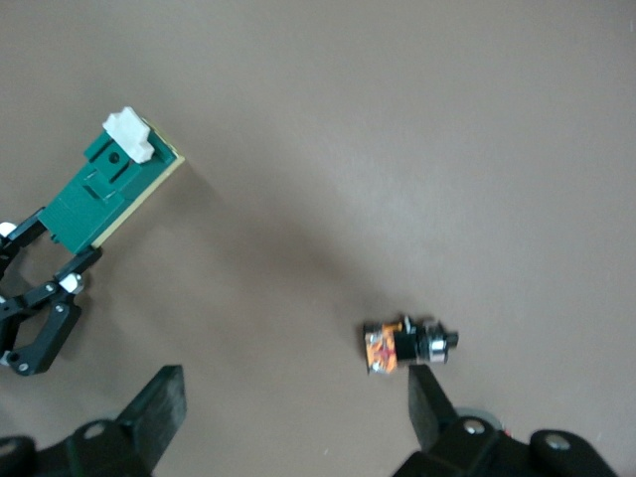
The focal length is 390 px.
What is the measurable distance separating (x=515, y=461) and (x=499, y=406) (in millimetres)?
283

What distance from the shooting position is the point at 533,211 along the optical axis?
1.063 ft

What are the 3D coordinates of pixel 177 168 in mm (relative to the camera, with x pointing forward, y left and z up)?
(334, 125, 62)

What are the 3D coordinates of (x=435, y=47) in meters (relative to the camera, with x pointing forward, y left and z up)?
(0.315, -0.095, 0.159)

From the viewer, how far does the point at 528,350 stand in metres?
0.336

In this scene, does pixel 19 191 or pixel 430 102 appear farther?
pixel 19 191

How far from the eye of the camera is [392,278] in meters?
0.335

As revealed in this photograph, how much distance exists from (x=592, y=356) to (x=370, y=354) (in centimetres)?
19.9

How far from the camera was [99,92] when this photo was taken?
0.331 meters

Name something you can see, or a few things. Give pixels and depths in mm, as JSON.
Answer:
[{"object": "small red push-button", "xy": [406, 344], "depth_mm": 310}]

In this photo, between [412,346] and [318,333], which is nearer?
[412,346]

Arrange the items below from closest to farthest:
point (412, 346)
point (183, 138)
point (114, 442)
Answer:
point (114, 442), point (412, 346), point (183, 138)

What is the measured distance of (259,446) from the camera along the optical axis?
0.356 meters

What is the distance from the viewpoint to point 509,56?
0.313 m

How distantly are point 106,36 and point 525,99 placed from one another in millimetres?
358

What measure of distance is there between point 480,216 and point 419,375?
0.225 metres

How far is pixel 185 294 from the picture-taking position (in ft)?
1.133

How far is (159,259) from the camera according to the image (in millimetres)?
343
